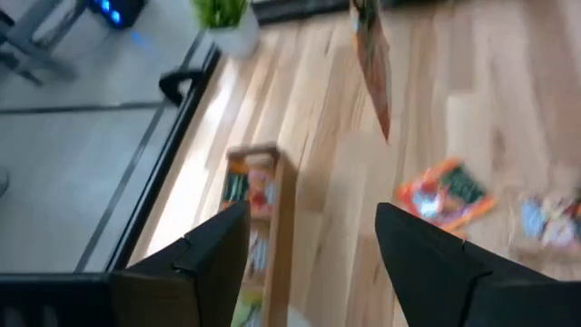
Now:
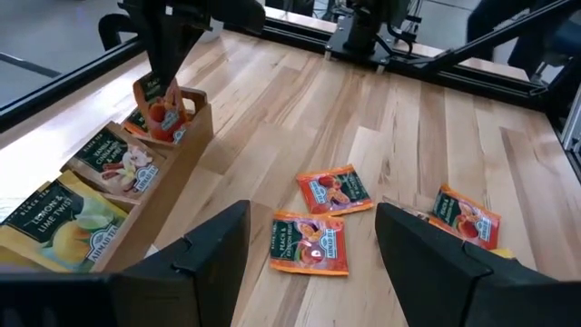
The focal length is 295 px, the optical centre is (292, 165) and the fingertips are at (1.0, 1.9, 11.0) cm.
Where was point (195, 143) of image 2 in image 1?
[286, 189]
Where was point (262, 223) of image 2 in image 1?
[377, 260]
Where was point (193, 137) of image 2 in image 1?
[282, 187]
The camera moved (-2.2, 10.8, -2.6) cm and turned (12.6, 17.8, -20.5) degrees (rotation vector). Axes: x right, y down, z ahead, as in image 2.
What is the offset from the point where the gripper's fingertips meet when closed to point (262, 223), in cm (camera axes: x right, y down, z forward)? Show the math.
In image 1: (377, 260)
Lens distortion: small
With the camera's turn undone = (377, 260) rotated by (-12.6, -17.8, 20.5) degrees = (235, 344)
Shift in y = 344 − 223 = 121 px
Pixels from centre = 344 − 165 = 179 px
Depth = (focal length × move down − pixels from centre × move ahead) / shift = (295 × 10.8 − 179 × (-2.6)) / 121 = (3186 − (-465.4)) / 121 = 3651.4 / 121 = 30.2 cm
Right of the camera = (x − centre x) × depth / focal length = (262 − 292) × 30.2 / 295 = -3.1 cm
Down from the camera = (y − centre y) × depth / focal length = (223 − 165) × 30.2 / 295 = 5.9 cm
Offset = (right, down, depth) − fingertips = (-3.1, 5.9, 30.2) − (1.0, 1.9, 11.0) = (-4.1, 4.0, 19.2) cm
Between the fingers? no
